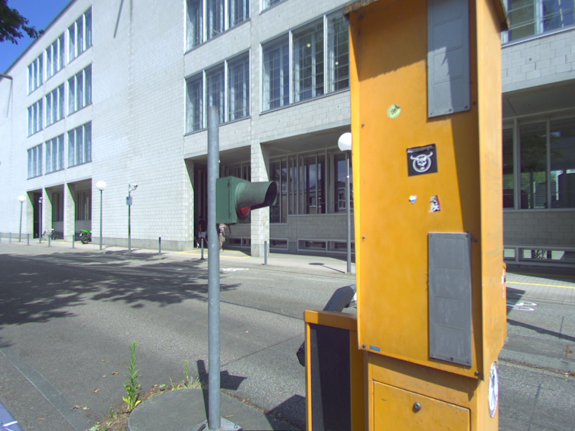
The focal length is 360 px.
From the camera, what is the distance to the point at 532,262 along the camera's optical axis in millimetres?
11387

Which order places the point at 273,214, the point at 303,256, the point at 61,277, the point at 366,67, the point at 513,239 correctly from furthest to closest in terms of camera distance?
the point at 273,214 > the point at 303,256 > the point at 513,239 > the point at 61,277 > the point at 366,67

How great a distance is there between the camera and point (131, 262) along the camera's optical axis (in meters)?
13.2

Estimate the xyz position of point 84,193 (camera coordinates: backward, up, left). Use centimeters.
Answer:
(-3441, 213, 2019)

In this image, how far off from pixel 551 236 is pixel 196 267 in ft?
35.8

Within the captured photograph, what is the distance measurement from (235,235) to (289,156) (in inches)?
207

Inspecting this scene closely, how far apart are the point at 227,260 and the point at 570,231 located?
1099cm

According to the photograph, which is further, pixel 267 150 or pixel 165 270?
pixel 267 150

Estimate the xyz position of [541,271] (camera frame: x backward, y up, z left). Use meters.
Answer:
(-10.57, -1.54, -7.13)

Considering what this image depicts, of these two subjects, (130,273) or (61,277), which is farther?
(130,273)

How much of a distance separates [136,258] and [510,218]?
13.9 m

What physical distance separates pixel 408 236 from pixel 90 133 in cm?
2841

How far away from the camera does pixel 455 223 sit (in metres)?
12.8

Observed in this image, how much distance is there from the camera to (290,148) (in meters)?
16.5

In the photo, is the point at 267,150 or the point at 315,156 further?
the point at 315,156

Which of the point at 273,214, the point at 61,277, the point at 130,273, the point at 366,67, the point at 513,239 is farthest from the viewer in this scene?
the point at 273,214

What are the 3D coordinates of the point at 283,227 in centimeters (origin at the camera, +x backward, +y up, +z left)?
(-1753, -56, 23)

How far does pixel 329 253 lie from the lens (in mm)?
15910

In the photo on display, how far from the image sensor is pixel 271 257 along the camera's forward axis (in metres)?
14.6

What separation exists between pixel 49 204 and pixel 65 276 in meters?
28.3

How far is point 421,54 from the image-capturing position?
3.43 feet

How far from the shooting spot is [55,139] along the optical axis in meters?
30.1

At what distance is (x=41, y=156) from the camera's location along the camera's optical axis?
3329cm
